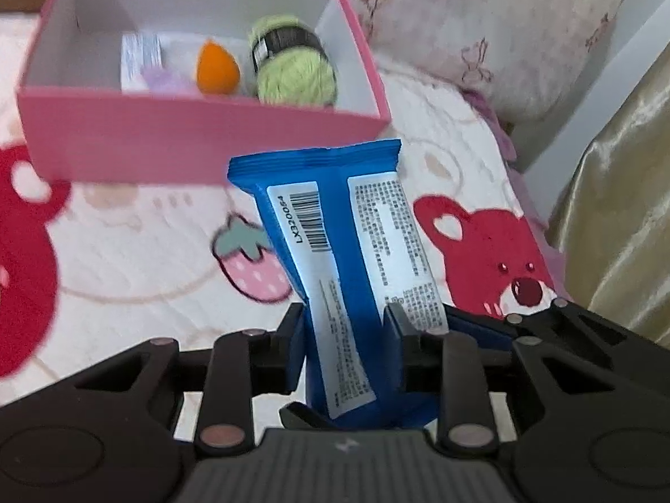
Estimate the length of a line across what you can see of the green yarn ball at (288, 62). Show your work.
Real size ≈ 7.5 cm
Opposite edges: (254, 66), (328, 58)
Size in pixels = sqrt((328 - 254)^2 + (66 - 58)^2) = 74 px
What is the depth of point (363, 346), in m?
0.151
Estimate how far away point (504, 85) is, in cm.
60.9
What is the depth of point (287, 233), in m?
0.154
